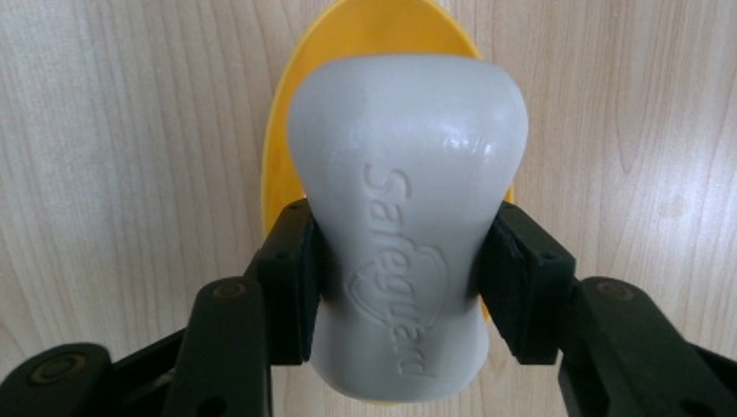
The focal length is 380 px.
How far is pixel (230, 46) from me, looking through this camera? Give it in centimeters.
The depth is 14.4 centimeters.
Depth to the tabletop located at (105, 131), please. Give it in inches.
5.7 inches from the camera.
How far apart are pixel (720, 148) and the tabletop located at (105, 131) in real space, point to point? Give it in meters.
0.283 meters or so.
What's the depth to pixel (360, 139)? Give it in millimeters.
About 73 millimeters from the camera.
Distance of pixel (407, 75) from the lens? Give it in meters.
0.076 meters or so.
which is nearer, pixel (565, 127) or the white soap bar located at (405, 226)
The white soap bar located at (405, 226).
